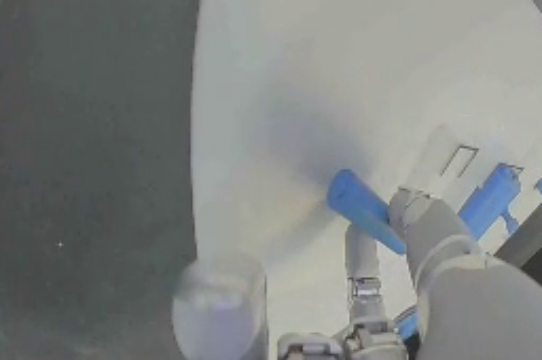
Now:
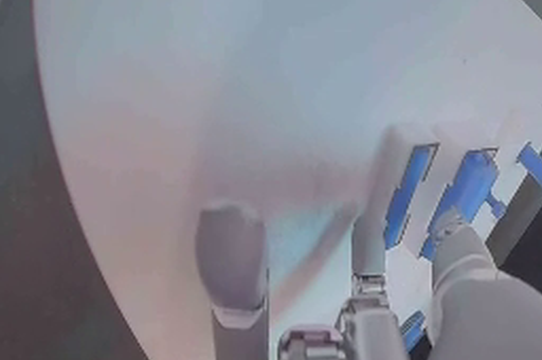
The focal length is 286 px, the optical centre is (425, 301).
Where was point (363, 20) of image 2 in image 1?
[447, 34]
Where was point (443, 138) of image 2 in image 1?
[481, 146]
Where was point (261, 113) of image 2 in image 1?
[359, 76]
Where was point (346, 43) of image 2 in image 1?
[431, 47]
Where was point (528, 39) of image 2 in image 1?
out of view
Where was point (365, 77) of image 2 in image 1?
[436, 77]
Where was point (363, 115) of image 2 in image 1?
[427, 106]
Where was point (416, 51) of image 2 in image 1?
[477, 70]
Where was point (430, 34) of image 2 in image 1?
[490, 60]
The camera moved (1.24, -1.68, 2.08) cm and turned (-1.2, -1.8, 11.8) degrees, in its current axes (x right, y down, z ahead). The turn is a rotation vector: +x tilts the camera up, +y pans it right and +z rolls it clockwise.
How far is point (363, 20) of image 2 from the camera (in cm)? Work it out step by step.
Match in image 1: (447, 34)
Lens distortion: too large to triangulate
Estimated depth ~ 6.7 cm
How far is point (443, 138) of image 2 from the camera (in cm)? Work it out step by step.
Match in image 1: (481, 146)
Lens distortion: too large to triangulate
Estimated depth ~ 12.6 cm
